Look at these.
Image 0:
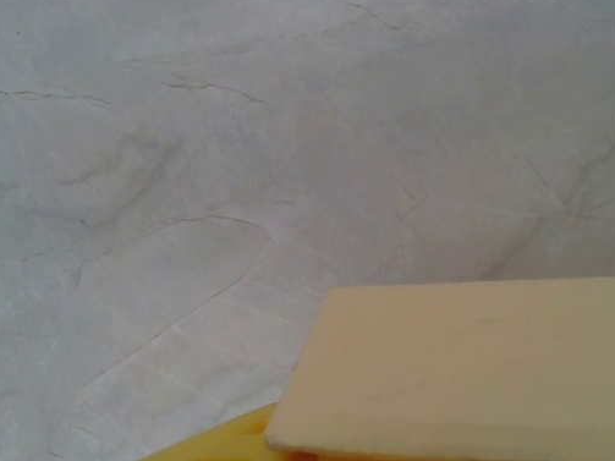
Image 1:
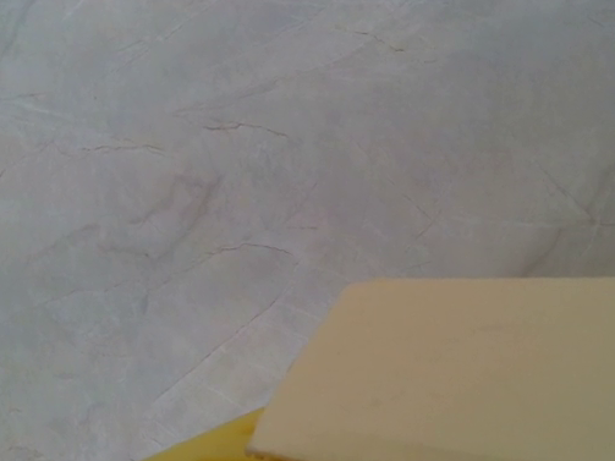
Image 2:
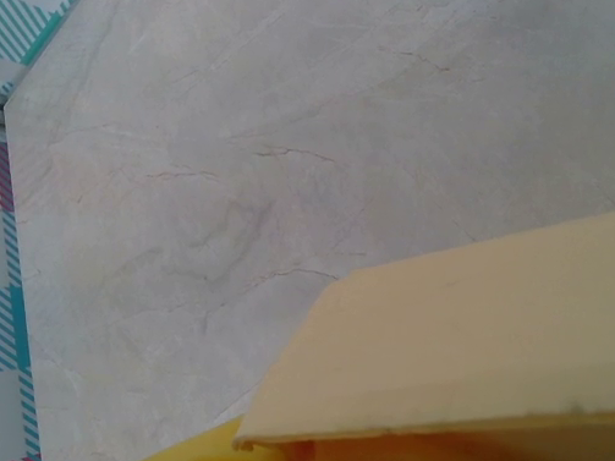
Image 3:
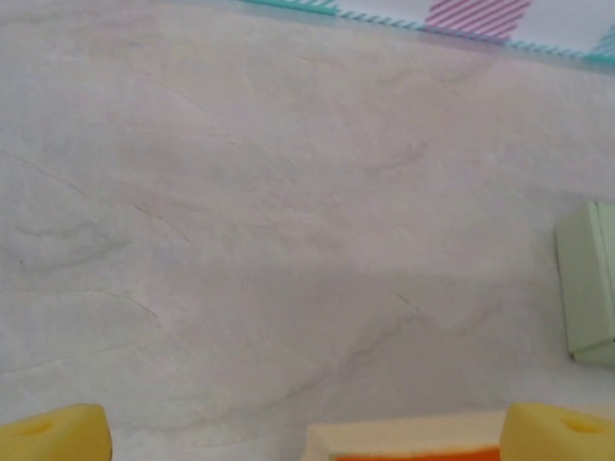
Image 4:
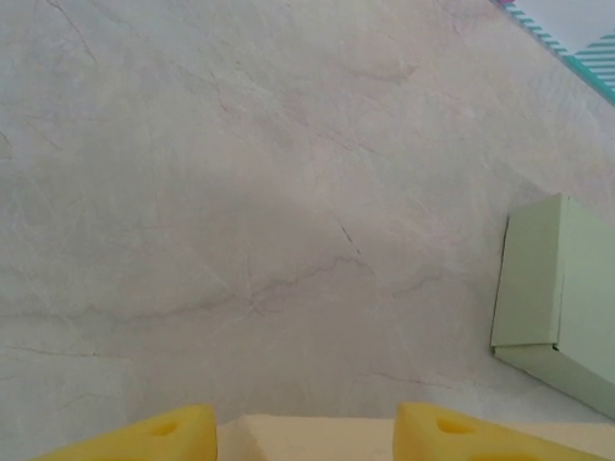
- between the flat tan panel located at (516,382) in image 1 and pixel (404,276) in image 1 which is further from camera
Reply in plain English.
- The more distant is pixel (404,276) in image 1.
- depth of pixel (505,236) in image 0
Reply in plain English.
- Depth: 180 millimetres.
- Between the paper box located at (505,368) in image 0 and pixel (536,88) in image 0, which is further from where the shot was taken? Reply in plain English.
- That's pixel (536,88) in image 0.
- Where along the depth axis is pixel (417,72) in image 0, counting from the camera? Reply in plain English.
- It's 193 millimetres away.
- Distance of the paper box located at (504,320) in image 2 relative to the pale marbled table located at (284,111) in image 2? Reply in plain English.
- I'd say 198 millimetres.
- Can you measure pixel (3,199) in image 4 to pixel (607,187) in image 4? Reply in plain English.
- Just about 445 millimetres.
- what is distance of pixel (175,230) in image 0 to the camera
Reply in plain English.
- Maybe 219 millimetres.
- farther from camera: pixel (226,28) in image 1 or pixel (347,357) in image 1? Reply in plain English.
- Pixel (226,28) in image 1 lies farther out.
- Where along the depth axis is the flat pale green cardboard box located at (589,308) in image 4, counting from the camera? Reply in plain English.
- I'd estimate 283 millimetres.
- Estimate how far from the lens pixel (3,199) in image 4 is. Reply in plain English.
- It's 181 millimetres away.
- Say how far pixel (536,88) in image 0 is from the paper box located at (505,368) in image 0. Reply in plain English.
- roughly 144 millimetres
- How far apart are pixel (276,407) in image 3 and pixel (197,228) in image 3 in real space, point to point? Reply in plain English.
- Just about 130 millimetres.
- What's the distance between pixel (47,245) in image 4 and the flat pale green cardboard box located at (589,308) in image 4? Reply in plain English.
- About 289 millimetres.
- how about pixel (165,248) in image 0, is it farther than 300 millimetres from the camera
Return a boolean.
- False
